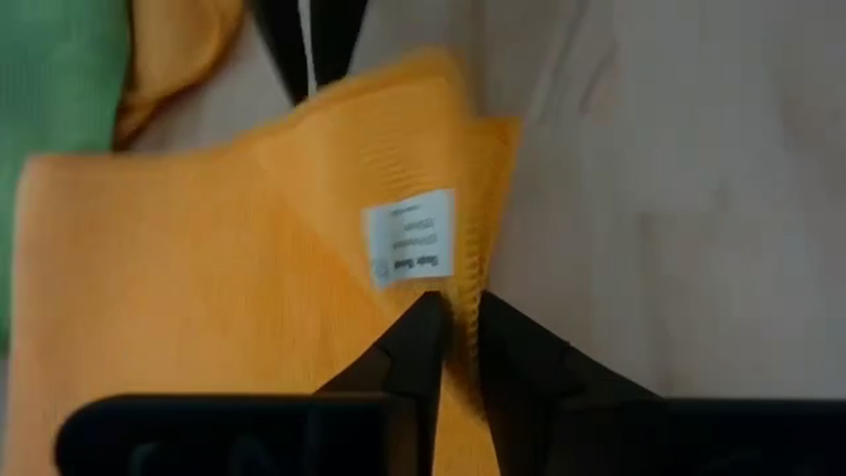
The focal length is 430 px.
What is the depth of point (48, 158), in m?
0.16
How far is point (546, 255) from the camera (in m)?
0.13
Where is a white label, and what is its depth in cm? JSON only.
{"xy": [411, 238], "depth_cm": 11.3}
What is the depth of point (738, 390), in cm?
11.5
